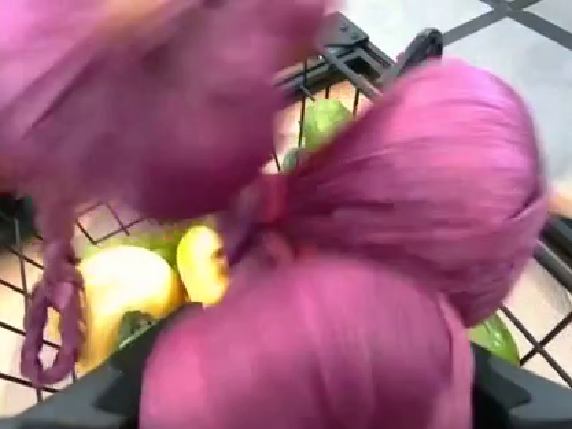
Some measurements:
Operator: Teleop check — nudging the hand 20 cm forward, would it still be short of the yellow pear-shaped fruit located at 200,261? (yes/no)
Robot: no
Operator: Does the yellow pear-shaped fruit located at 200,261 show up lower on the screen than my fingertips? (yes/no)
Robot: no
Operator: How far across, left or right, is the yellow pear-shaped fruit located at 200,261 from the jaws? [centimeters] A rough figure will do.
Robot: 3 cm left
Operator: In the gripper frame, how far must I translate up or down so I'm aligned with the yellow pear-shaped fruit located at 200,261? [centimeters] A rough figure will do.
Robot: 3 cm down
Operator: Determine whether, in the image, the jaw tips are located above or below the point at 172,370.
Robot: above
